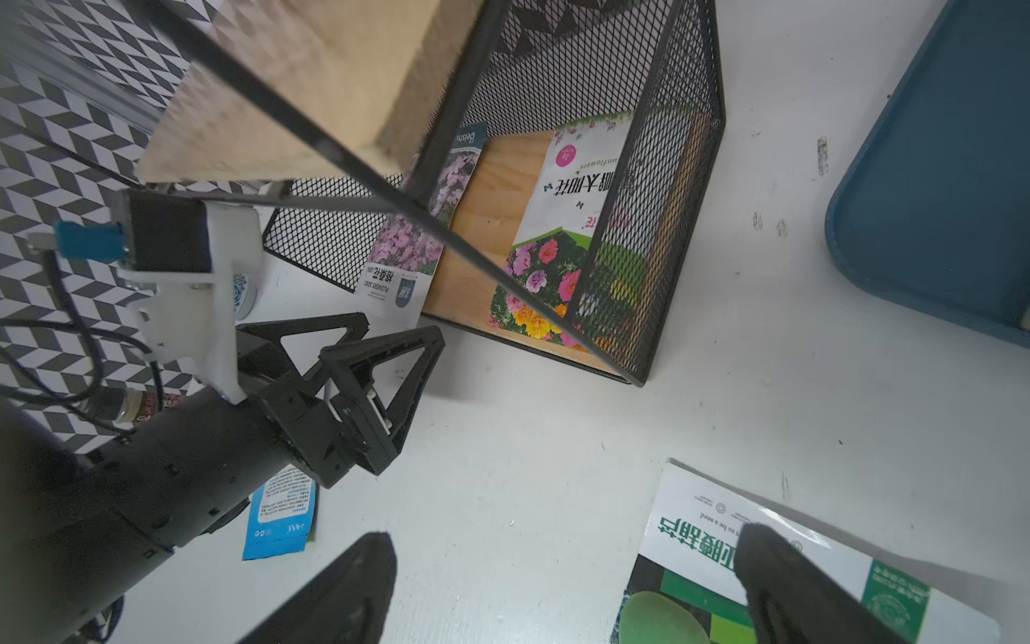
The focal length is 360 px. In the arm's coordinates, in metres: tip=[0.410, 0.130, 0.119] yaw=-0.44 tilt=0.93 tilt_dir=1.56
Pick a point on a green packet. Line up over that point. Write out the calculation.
Green packet: pixel (691, 524)
Where the gripper would land: (637, 507)
Offset right in the image ≈ 0.026 m
Offset up in the image ≈ -0.006 m
Image right, in the arm's axes = (cos(yaw), sin(yaw)) = (cos(-0.44), sin(-0.44)) = (0.905, -0.426)
Image up, in the arm's axes = (-sin(yaw), cos(yaw)) = (0.426, 0.905)
Move = offset right × image right + offset up × image up = 0.026 × (0.905, -0.426) + (-0.006) × (0.426, 0.905) = (0.021, -0.017) m
Goal = tip + move = (0.410, 0.130) + (0.021, -0.017) = (0.431, 0.113) m
Length of the move = √(0.021² + (-0.017)²) = 0.027 m
Lined up before moving (within 0.02 m)? 0.027 ≥ 0.02, so no
